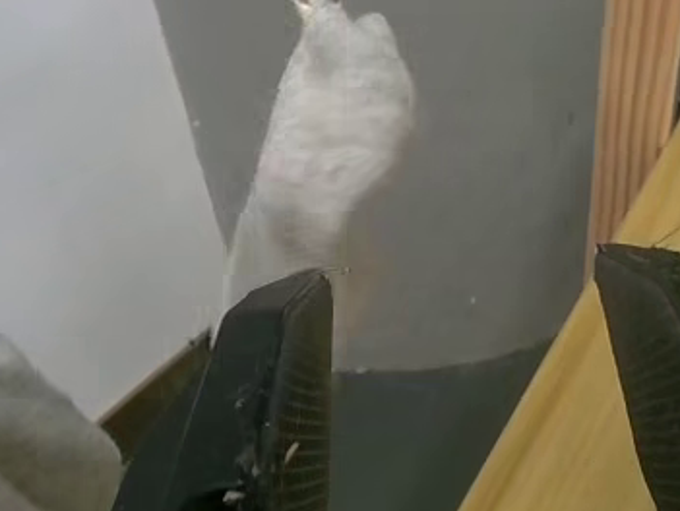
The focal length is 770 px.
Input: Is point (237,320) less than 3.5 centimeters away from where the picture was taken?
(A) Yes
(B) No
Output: B
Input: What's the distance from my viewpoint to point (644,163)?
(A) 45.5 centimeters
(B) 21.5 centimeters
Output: A
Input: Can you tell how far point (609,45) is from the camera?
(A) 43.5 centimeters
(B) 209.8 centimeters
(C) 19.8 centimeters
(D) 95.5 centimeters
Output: A
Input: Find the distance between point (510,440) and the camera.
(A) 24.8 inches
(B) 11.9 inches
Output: B
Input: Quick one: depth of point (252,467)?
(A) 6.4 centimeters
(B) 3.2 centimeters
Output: A
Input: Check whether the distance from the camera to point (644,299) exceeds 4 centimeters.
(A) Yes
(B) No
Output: A
